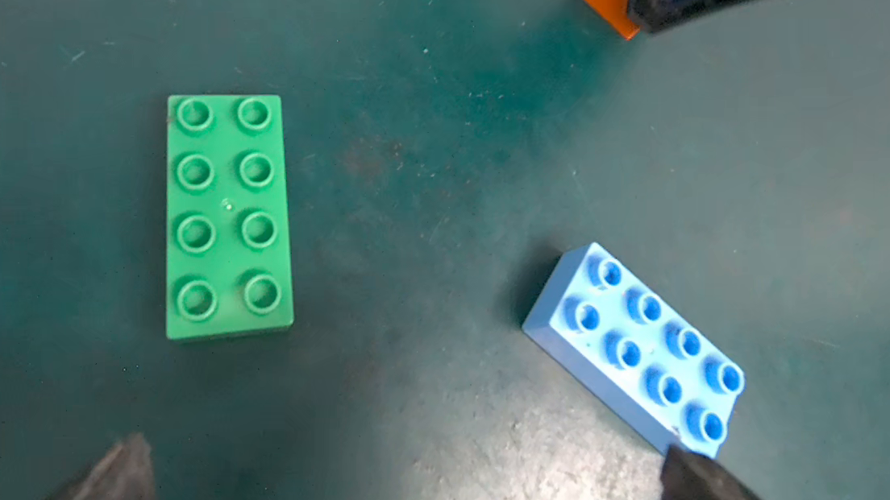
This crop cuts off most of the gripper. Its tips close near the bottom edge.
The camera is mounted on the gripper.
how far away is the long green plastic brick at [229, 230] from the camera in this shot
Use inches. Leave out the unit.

5.7

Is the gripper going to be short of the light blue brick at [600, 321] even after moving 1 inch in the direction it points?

yep

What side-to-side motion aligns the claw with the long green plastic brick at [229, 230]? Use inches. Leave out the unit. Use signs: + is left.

1.9

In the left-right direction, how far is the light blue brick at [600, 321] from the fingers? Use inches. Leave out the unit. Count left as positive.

-2.3

